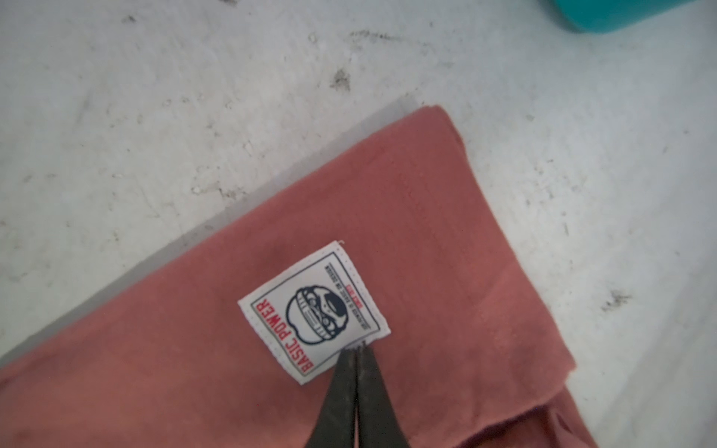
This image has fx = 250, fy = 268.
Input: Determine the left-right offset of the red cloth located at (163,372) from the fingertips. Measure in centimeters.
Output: Probably 7.0 cm left.
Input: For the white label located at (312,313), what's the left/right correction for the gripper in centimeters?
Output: Something like 1.6 cm left.
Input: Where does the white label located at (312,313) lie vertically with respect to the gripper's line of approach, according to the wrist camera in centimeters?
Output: Shift 1.9 cm up to line up.
